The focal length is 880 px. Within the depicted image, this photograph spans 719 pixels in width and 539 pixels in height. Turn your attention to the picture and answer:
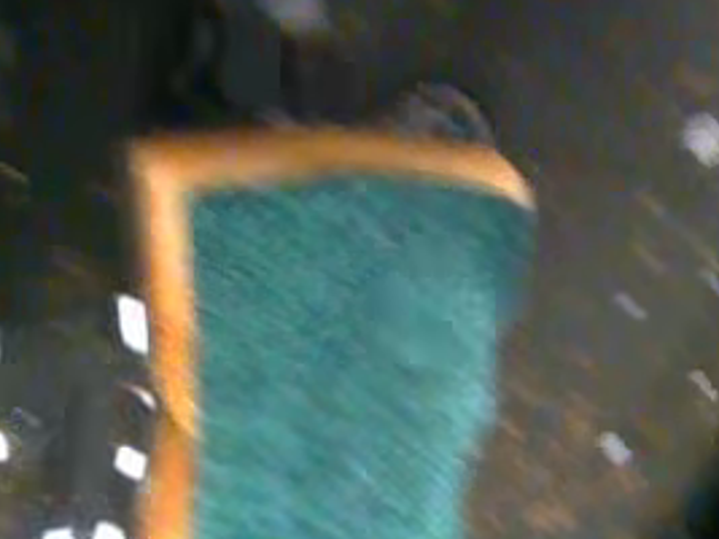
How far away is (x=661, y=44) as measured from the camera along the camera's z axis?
6.11 inches

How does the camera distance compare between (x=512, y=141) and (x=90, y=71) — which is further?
(x=512, y=141)

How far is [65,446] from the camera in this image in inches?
5.74

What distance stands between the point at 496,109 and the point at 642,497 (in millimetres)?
86

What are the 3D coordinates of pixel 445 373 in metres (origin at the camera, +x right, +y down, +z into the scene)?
(0.012, 0.015, 0.131)

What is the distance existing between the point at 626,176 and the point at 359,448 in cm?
6.8

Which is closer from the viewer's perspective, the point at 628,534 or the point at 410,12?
the point at 410,12

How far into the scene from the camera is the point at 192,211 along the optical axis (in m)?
0.112

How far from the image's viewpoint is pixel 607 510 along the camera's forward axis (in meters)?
0.182

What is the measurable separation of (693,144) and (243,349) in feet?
0.293

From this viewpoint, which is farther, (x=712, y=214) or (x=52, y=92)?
(x=712, y=214)

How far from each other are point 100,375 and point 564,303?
3.26 inches

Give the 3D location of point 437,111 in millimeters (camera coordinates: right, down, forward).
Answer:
(12, -25, 147)

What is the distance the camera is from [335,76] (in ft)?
0.462

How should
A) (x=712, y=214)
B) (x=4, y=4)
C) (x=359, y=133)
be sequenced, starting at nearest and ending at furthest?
1. (x=4, y=4)
2. (x=359, y=133)
3. (x=712, y=214)

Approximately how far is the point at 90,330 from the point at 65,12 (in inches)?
1.98

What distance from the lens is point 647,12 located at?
15.3cm

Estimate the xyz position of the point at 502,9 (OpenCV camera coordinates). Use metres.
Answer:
(0.021, -0.040, 0.146)

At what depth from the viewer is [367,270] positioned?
12.3cm

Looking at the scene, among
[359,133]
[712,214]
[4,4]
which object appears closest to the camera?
[4,4]

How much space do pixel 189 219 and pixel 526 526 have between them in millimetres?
103

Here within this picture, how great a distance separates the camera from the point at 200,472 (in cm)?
12.1

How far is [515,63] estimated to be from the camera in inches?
5.85
